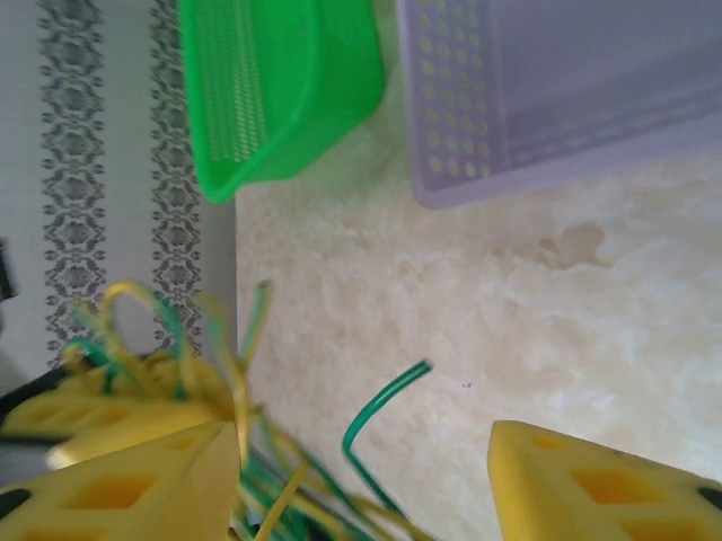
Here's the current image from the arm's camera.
jaw alignment to the purple basket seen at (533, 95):
11 cm right; 5 cm up.
end effector approach offset of the purple basket:
23 cm.
